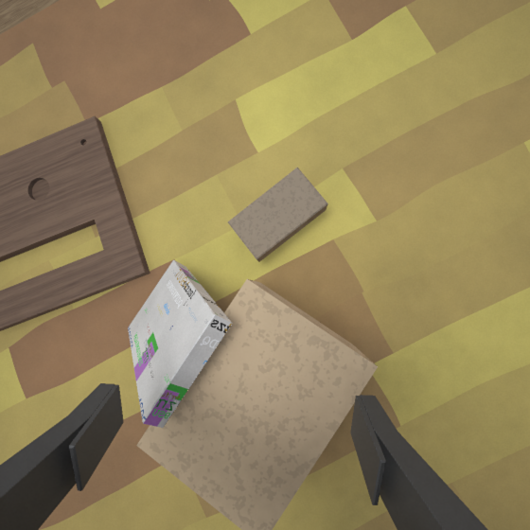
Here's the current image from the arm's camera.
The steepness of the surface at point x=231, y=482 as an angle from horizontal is 0°.
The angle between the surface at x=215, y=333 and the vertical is 51°.
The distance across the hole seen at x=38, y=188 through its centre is 1.7 centimetres.
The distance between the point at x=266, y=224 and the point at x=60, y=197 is 15.6 centimetres.
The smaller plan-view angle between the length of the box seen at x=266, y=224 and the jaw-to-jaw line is 40°.
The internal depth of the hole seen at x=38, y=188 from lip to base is 0.4 centimetres.
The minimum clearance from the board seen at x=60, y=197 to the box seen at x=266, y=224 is 6.8 centimetres.
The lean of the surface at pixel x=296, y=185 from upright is 90°.
